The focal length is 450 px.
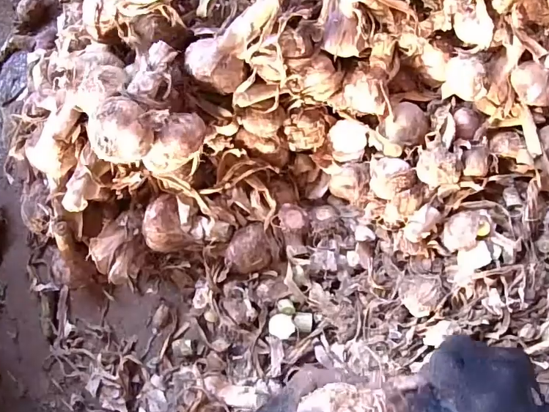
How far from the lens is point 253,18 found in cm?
35.8

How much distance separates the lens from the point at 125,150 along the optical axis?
331mm

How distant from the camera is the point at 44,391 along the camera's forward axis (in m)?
0.555

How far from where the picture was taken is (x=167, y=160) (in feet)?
1.204

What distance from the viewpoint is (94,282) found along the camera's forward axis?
21.30 inches

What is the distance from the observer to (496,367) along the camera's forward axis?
245 millimetres

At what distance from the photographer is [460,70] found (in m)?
0.386

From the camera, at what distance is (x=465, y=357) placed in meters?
0.263
